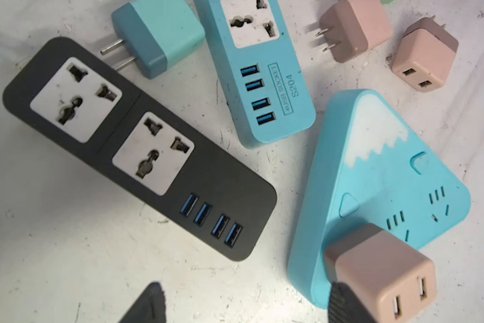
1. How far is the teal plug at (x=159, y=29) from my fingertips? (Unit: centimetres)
About 15.6 cm.
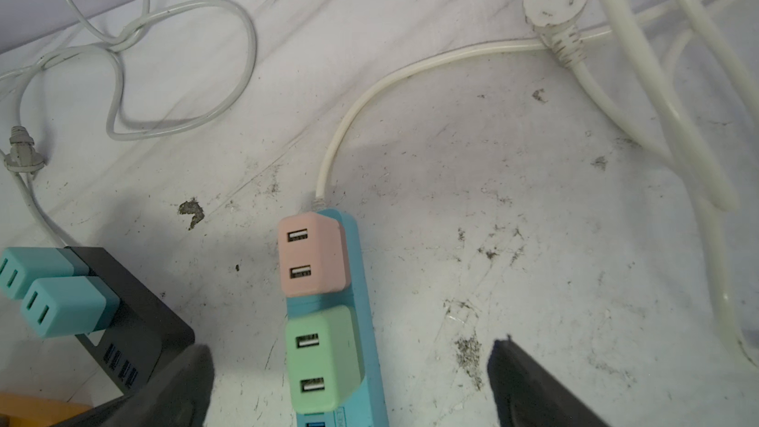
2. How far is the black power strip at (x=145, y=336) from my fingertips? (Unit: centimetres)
About 21.9 cm.
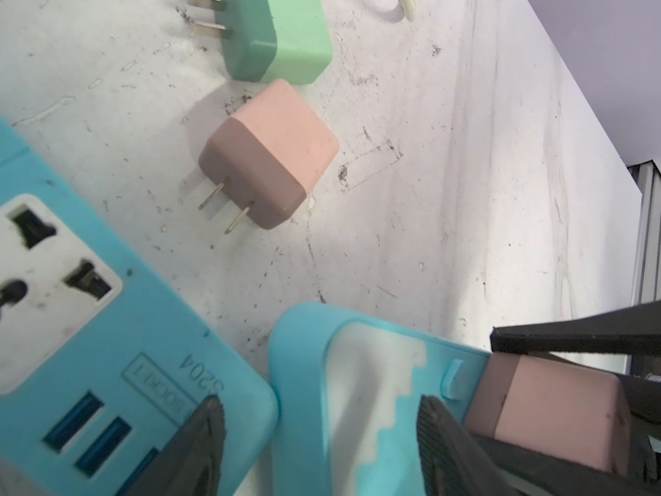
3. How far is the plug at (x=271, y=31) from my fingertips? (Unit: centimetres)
About 13.8 cm.
